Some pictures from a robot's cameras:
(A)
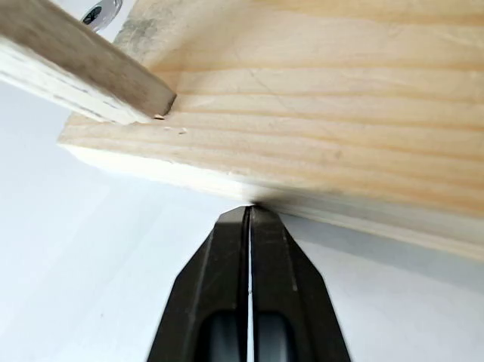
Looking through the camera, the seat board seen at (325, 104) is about 6.5 centimeters away.
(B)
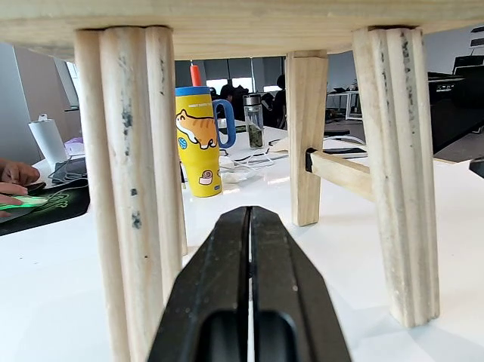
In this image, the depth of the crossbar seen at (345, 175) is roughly 20.0 centimeters.
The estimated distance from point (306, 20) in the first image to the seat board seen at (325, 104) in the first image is 3.7 centimeters.
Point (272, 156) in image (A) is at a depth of 6.6 centimeters.
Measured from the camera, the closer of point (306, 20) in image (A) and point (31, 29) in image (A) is point (31, 29) in image (A).
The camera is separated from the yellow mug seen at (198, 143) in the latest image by 42.9 centimeters.
